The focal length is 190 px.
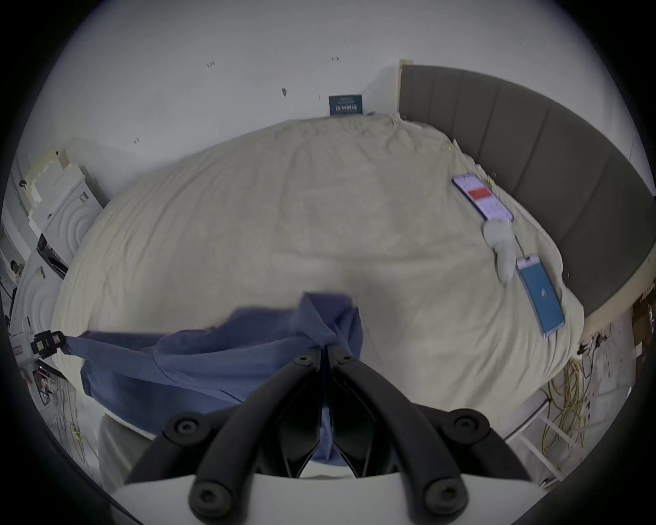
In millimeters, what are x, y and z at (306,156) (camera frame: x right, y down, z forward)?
(-61, -300, 495)

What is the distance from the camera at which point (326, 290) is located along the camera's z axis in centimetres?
26.2

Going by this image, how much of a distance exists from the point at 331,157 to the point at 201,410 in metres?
0.594

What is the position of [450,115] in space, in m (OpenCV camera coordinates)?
(0.397, -0.478, 0.424)

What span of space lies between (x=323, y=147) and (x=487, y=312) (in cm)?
58.1

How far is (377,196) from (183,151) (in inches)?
46.99

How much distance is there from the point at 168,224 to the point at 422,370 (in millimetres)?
604

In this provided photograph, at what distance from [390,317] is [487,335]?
0.476 ft

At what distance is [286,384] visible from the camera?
6.7 centimetres

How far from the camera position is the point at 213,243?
1.084 feet

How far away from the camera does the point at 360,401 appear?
0.202 feet

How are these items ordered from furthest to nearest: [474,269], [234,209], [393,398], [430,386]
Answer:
[234,209]
[474,269]
[430,386]
[393,398]

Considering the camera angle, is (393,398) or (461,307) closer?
(393,398)

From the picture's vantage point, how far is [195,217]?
0.385 m

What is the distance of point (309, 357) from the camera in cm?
9.0

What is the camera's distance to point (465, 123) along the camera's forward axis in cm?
37.9

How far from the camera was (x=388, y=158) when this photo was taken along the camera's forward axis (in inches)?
17.49

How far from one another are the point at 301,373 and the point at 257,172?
52.7 centimetres

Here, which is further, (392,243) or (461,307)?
(392,243)

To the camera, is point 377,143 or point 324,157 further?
point 377,143

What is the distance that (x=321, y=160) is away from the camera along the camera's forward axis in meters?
0.469

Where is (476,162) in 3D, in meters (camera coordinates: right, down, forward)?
(0.417, -0.281, 0.393)

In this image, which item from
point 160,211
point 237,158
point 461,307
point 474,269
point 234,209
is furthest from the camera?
point 237,158
